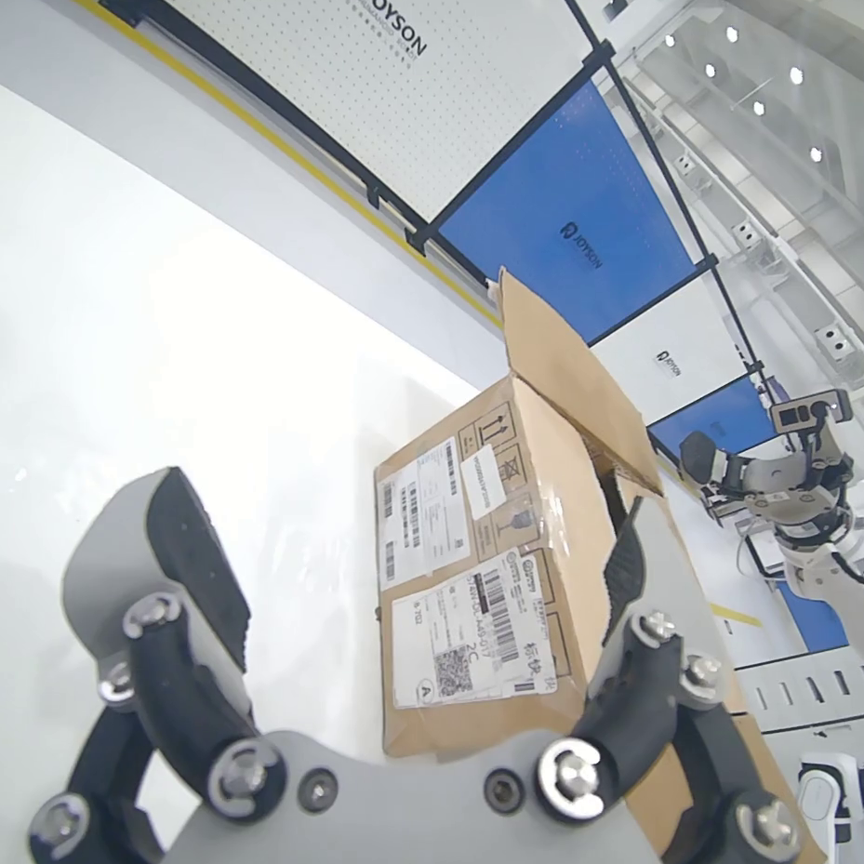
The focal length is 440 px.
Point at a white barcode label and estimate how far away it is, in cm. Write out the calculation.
Location: (473, 636)
Edge pixels: (463, 574), (476, 699)
Size in pixels = √((476 - 463)² + (699 - 574)²) = 126 px
Physical size ≈ 7.8 cm
Distance = focal length × physical size / size in pixels = 440 × 7.8 / 126 = 27.2 cm
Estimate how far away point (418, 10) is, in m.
1.565
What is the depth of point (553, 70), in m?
1.751
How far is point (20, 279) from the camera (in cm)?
26.2
